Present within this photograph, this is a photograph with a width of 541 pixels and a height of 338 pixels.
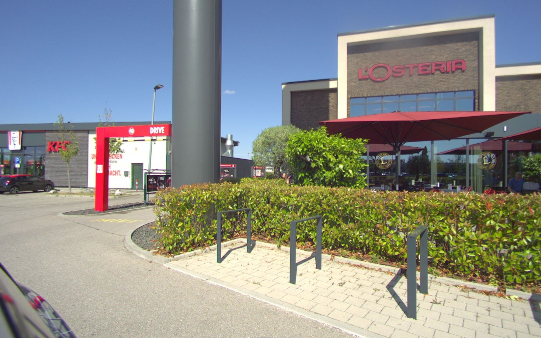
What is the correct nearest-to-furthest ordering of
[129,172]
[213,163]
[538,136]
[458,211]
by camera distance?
1. [458,211]
2. [213,163]
3. [538,136]
4. [129,172]

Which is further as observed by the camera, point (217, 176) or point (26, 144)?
point (26, 144)

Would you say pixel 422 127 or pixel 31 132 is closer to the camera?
pixel 422 127

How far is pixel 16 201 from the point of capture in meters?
17.3

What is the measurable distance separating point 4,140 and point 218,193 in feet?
120

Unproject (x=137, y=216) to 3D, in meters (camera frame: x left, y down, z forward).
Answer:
(4.54, 1.67, 9.91)

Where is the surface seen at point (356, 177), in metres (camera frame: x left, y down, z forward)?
(-1.98, 0.20, 6.14)

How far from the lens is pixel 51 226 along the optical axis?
845 cm

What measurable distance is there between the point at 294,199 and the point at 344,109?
41.5ft

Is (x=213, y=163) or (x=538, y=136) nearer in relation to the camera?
(x=213, y=163)

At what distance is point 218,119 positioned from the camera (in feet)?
22.8

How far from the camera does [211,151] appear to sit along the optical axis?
6.69 metres

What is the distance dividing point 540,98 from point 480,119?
1116cm

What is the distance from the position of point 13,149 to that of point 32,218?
26750 mm

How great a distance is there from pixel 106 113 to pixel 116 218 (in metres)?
13.0

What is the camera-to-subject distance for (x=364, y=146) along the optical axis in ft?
20.7

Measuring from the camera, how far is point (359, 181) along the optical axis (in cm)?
622

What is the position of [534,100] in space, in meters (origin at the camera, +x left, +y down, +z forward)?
(-13.72, -3.39, 14.41)

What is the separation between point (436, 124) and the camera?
8910mm

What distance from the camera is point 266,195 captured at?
19.1ft

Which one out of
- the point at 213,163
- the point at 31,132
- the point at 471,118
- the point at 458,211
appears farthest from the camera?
the point at 31,132

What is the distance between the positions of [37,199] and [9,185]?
5.21m

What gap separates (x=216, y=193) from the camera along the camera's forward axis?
5378mm
